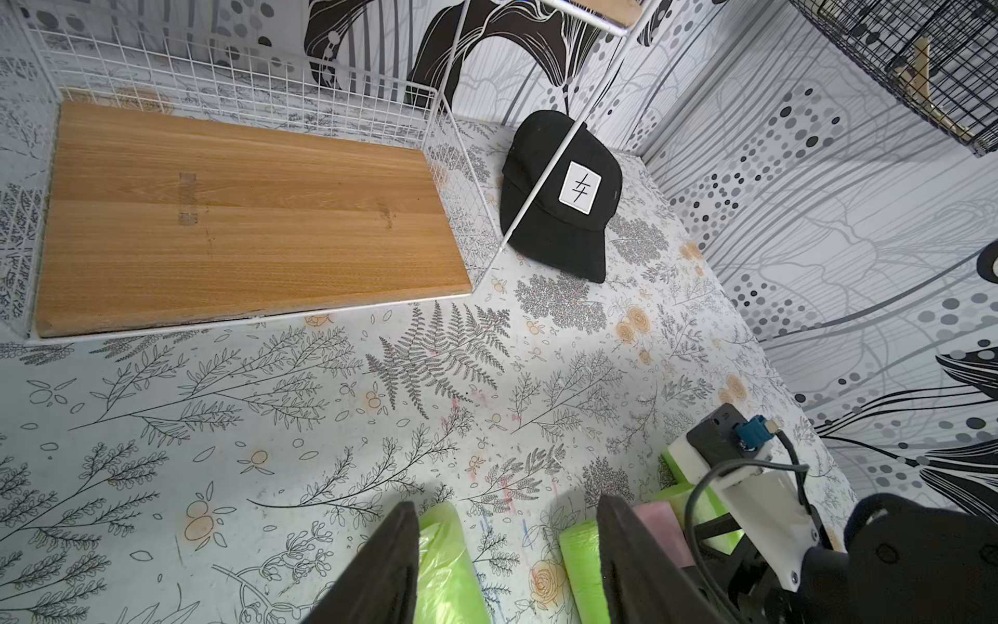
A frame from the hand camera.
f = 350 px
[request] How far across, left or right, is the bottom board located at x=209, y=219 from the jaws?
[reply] Estimate: 23.7 cm left.
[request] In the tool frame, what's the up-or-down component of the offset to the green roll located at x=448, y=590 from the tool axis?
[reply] I'd say 14.0 cm down.
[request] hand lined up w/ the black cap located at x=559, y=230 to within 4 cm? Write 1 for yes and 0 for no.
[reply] 0
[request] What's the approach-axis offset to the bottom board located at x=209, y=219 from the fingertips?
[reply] About 22.0 cm.
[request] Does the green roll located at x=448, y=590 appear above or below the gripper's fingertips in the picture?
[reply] The green roll located at x=448, y=590 appears below the gripper's fingertips in the picture.
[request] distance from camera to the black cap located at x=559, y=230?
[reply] 45.9 cm.
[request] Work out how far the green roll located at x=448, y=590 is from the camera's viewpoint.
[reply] Estimated at 20.5 cm.
